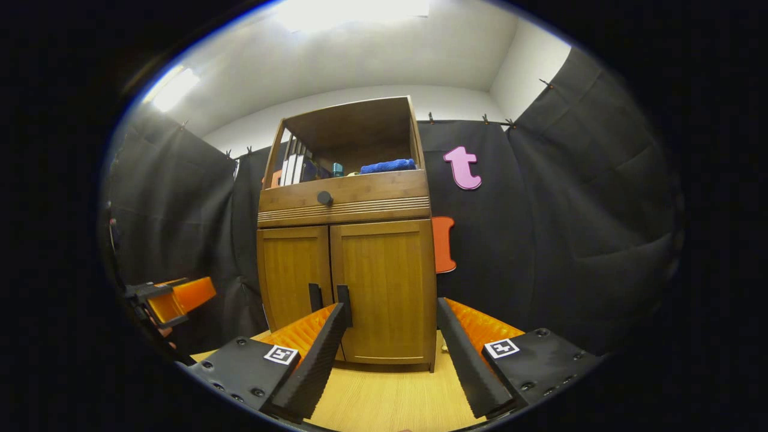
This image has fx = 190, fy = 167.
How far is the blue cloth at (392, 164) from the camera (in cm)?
63.1
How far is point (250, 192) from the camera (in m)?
1.153
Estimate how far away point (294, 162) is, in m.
0.702
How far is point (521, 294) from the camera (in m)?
0.771
